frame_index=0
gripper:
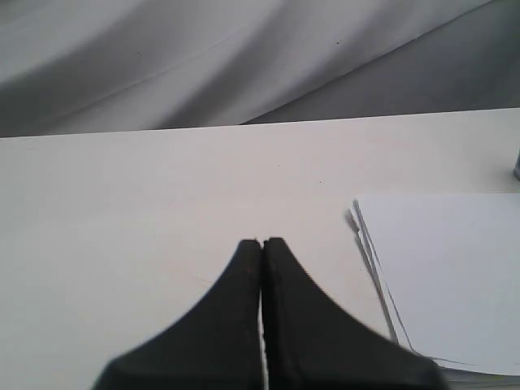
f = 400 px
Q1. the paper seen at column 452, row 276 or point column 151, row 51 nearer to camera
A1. the paper seen at column 452, row 276

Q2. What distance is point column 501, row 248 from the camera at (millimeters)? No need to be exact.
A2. 397 mm

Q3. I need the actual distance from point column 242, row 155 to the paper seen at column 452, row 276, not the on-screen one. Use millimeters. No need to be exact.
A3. 340 mm

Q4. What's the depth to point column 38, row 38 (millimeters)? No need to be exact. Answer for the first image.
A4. 803 mm

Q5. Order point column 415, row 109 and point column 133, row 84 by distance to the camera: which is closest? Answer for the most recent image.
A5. point column 133, row 84

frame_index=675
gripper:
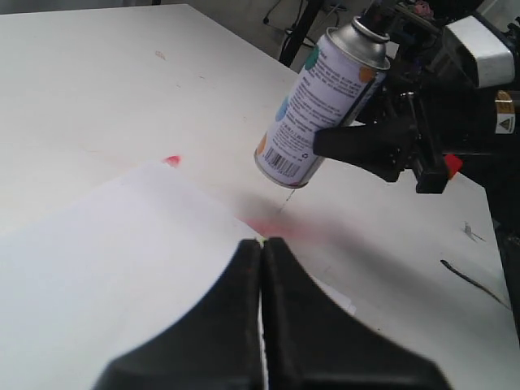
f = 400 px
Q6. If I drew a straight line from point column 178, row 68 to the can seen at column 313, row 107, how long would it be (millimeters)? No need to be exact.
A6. 359 mm

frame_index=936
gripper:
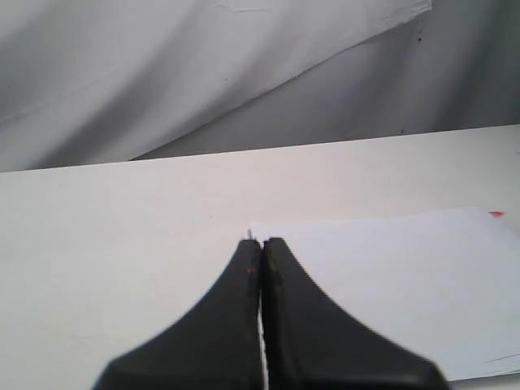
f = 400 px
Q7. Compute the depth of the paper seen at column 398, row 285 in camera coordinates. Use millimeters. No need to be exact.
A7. 412 mm

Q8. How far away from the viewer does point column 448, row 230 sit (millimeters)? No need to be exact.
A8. 497 mm

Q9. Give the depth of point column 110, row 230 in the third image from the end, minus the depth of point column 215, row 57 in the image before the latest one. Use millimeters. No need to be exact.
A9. -228 mm

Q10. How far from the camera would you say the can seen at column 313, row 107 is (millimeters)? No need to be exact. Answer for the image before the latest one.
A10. 300 mm

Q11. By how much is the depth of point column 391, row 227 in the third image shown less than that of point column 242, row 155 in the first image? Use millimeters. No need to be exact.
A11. 108 mm

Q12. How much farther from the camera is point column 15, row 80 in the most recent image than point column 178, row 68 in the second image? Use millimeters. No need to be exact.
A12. 201 mm

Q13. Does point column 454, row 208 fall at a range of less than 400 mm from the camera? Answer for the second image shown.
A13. nope

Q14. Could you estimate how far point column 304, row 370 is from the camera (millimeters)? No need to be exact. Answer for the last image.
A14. 54 mm

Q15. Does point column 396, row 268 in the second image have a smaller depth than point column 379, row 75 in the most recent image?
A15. yep

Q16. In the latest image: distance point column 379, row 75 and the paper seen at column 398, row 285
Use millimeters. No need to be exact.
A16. 793 mm

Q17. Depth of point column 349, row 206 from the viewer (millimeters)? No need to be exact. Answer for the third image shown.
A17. 559 mm

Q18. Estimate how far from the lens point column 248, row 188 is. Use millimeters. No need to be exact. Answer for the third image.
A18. 607 mm

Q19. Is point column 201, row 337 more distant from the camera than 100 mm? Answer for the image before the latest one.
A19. nope

